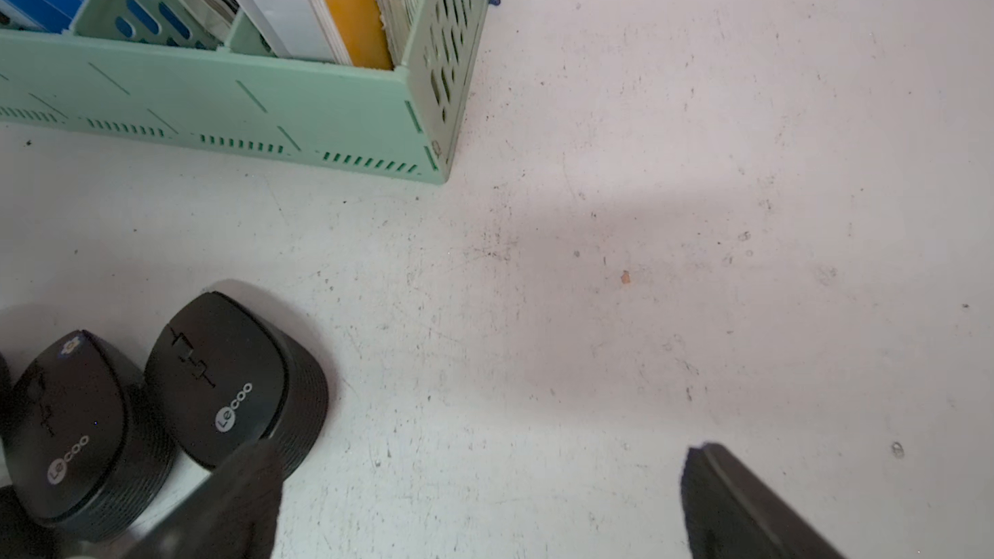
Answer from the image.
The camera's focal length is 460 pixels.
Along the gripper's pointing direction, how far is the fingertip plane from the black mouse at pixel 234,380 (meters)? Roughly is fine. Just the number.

0.09

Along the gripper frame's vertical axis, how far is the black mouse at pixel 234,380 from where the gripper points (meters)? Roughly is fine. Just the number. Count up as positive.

-0.07

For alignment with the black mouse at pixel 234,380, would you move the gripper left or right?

left

